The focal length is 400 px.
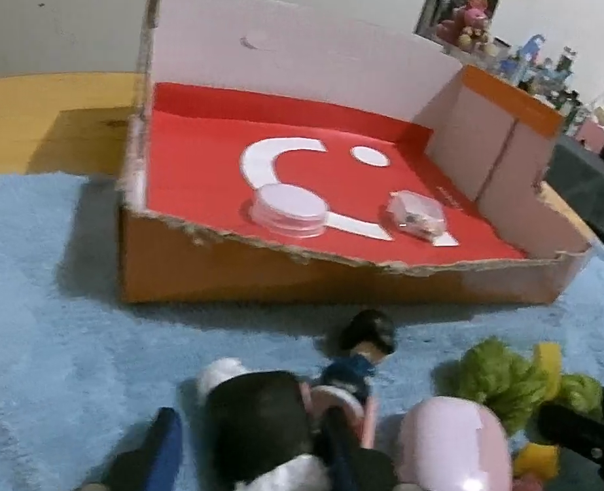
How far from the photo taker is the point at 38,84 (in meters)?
0.345

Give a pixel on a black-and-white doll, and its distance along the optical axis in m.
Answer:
[256,438], 0.101 m

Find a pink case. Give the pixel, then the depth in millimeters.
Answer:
(458, 451), 116 millimeters

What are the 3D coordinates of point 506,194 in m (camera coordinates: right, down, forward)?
(0.171, -0.048, 0.303)

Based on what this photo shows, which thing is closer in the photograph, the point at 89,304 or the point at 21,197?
the point at 89,304

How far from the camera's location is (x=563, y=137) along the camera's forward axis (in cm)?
105.2

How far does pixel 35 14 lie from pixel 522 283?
142.0cm

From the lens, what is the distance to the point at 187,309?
0.514ft

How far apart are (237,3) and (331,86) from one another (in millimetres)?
107

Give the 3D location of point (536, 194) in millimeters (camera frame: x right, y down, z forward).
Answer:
(184, -47, 276)

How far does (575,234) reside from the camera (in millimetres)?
238

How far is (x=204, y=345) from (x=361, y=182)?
189 millimetres

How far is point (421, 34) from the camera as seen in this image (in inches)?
50.90

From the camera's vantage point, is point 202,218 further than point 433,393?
Yes

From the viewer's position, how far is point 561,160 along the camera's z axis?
0.866 m

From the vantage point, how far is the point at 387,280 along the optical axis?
161 millimetres

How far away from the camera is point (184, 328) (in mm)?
149

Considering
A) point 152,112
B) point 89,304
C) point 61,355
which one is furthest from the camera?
point 152,112

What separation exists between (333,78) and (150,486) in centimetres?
32.7
